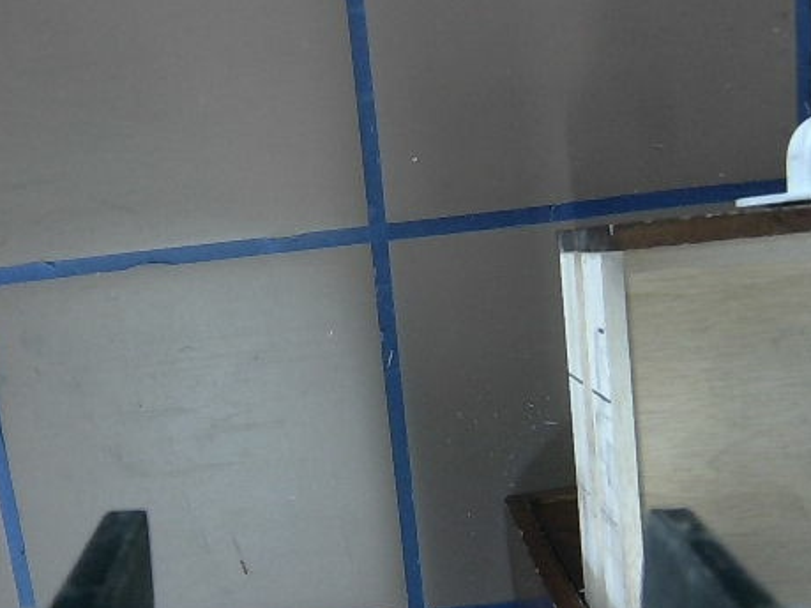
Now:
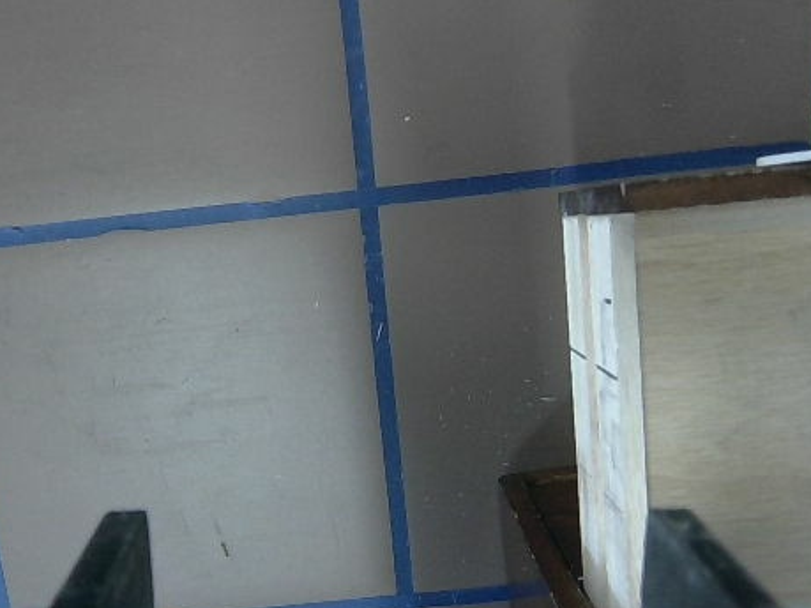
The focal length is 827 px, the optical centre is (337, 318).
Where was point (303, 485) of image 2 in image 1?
[318, 505]
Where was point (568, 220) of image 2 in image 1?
[564, 255]
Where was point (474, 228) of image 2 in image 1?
[479, 261]
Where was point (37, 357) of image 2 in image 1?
[68, 384]
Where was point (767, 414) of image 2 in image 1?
[753, 435]
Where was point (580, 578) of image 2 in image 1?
[581, 591]
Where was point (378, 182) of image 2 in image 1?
[389, 219]
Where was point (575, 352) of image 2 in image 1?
[573, 378]
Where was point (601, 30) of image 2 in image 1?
[596, 77]
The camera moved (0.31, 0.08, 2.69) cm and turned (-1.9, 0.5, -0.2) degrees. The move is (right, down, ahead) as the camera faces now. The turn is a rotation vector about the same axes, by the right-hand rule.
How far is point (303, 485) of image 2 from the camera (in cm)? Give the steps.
Match in image 1: (318, 505)
Lens distortion: small
Without the rotation = (318, 505) rotated by (1.9, -0.5, 0.2) degrees = (310, 476)
Parallax in y = 476 - 485 = -9 px, too small to triangulate
Depth by eye: about 46.6 cm
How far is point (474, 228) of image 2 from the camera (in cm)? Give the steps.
Match in image 1: (479, 261)
Lens distortion: small
Without the rotation = (479, 261) rotated by (1.9, -0.5, 0.2) degrees = (472, 234)
Parallax in y = 234 - 228 = 6 px, too small to triangulate
Depth by eye: about 43.8 cm
